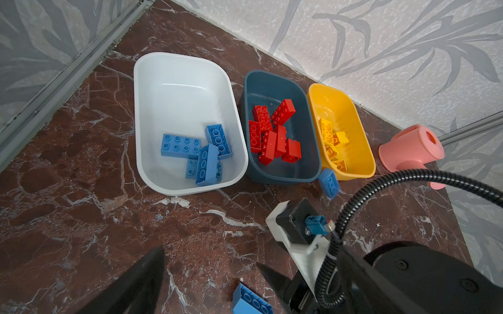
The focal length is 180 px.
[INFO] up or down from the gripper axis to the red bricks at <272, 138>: Down
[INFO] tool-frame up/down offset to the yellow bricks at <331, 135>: Down 2.5in
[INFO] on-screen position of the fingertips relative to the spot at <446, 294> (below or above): Above
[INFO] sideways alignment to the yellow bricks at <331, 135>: Right 7.9in
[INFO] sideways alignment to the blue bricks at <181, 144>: Left 4.7in
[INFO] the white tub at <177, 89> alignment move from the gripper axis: Left 5.9in, then up 1.5in
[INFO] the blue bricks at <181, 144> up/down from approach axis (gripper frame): Down 1.3in
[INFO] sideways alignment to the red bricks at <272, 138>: Right 2.0in
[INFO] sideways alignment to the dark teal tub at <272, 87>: Right 2.4in
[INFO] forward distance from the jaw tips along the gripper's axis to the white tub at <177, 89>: 12.9in
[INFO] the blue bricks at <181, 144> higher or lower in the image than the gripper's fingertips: Higher
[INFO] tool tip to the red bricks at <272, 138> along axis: 11.6in
